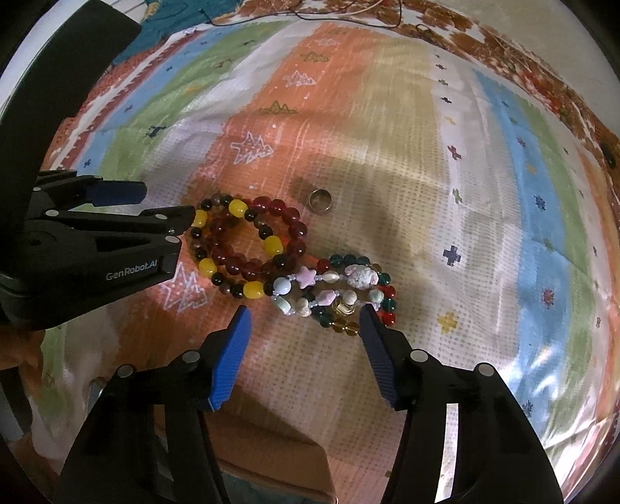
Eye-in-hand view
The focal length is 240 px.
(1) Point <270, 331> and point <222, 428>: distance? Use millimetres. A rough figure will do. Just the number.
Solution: 73
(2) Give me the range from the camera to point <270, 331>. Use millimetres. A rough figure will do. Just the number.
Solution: 149
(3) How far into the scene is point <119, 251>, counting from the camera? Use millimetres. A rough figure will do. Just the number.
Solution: 63
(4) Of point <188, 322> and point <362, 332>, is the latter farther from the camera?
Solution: no
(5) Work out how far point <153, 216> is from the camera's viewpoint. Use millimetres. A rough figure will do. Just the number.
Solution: 103
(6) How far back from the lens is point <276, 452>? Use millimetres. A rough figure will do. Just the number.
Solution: 101
